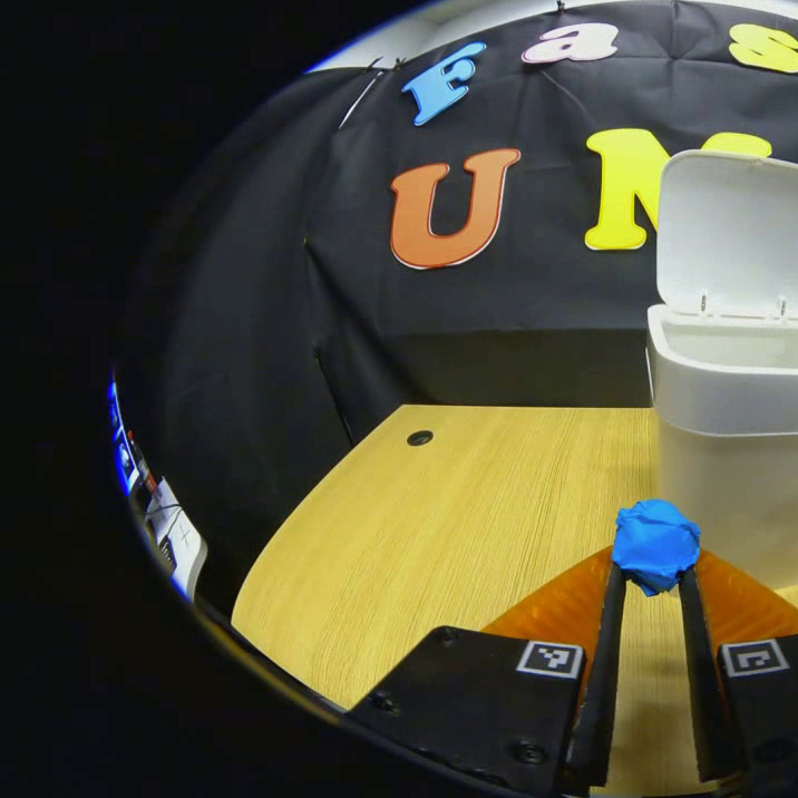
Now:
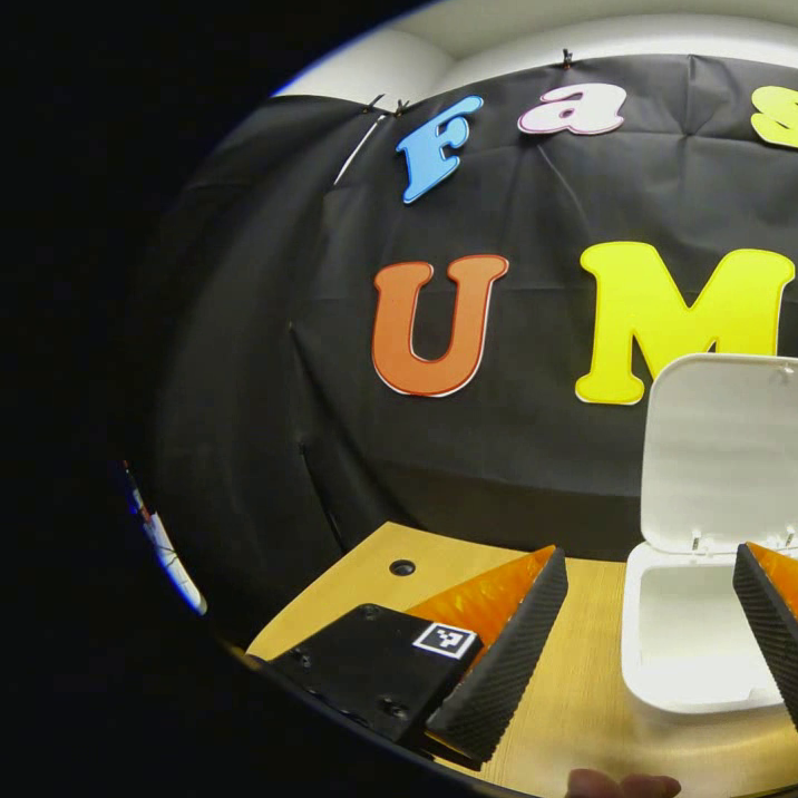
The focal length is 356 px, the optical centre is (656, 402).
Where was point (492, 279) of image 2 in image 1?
[506, 165]
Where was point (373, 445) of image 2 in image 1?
[391, 326]
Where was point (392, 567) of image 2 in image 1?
[409, 440]
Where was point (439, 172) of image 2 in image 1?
[449, 99]
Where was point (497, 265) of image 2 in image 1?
[511, 155]
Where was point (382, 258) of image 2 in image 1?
[397, 167]
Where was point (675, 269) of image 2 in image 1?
[669, 146]
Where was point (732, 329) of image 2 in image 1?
hidden
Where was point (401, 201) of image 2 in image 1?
[413, 124]
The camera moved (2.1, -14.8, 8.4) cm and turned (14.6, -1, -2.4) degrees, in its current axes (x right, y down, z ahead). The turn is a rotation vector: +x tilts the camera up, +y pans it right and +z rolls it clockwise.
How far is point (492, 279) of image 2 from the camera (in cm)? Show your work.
In image 1: (506, 165)
Lens distortion: too large to triangulate
Depth by eye ≈ 51.8 cm
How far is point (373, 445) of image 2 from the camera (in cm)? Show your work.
In image 1: (391, 326)
Lens distortion: too large to triangulate
Depth by eye ≈ 55.1 cm
